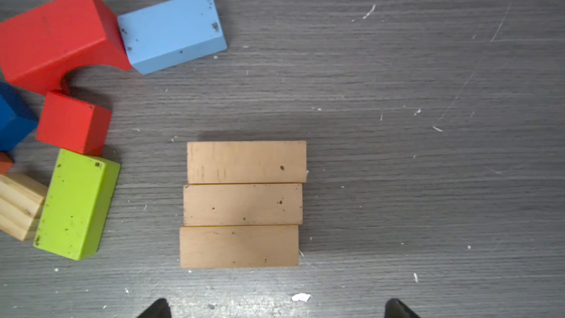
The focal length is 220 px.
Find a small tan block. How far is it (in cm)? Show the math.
Pixel: (239, 246)
Edge pixels: (180, 247), (298, 245)
Size in the image = √((298 − 180)² + (247 − 245)²) = 118 px
Real size ≈ 7.3 cm
Distance from the camera = focal length × real size ÷ size in the image = 220 × 7.3 ÷ 118 = 13.6 cm
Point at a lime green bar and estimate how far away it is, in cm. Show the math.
Pixel: (84, 177)
Edge pixels: (62, 256), (90, 156)
Size in the image = √((90 − 62)² + (256 − 156)²) = 104 px
Real size ≈ 6.2 cm
Distance from the camera = focal length × real size ÷ size in the image = 220 × 6.2 ÷ 104 = 13.1 cm
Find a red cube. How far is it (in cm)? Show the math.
Pixel: (74, 125)
Edge pixels: (66, 149), (81, 100)
Size in the image = √((81 − 66)² + (149 − 100)²) = 51 px
Real size ≈ 3.0 cm
Distance from the camera = focal length × real size ÷ size in the image = 220 × 3.0 ÷ 51 = 12.9 cm
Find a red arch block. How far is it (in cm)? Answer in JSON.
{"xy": [65, 36], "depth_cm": 12.1}
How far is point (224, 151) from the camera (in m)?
0.136
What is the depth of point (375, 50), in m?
0.147
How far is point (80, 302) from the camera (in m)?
0.155
